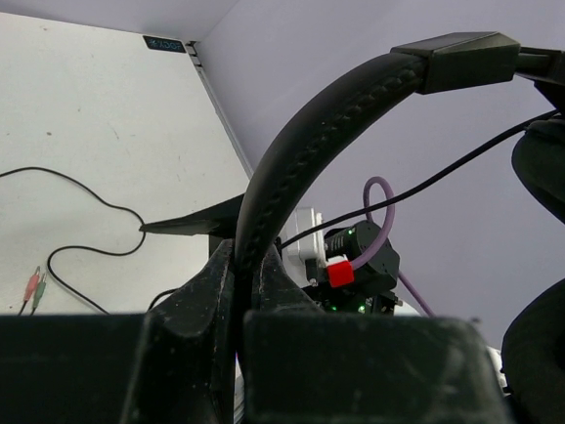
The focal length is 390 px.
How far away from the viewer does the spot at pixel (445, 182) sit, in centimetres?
72.1 cm.
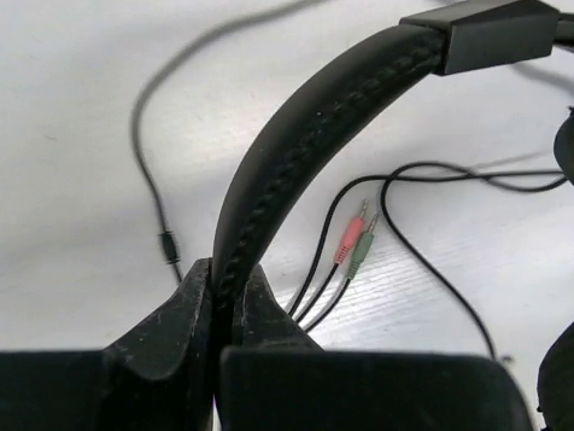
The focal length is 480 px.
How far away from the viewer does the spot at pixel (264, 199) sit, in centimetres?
10.1 cm.
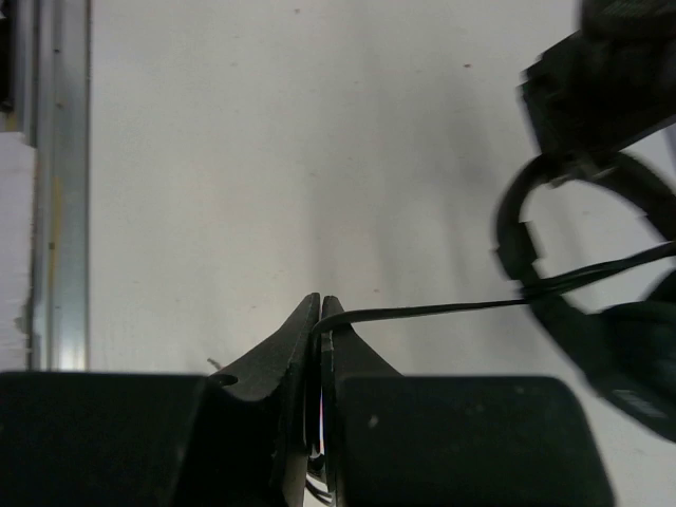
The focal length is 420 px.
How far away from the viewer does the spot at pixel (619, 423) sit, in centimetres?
43.2 cm.
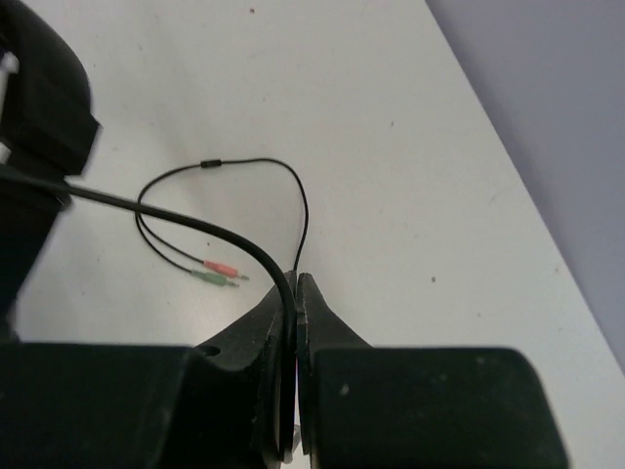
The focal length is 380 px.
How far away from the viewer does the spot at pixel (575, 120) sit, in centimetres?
47.0 cm.
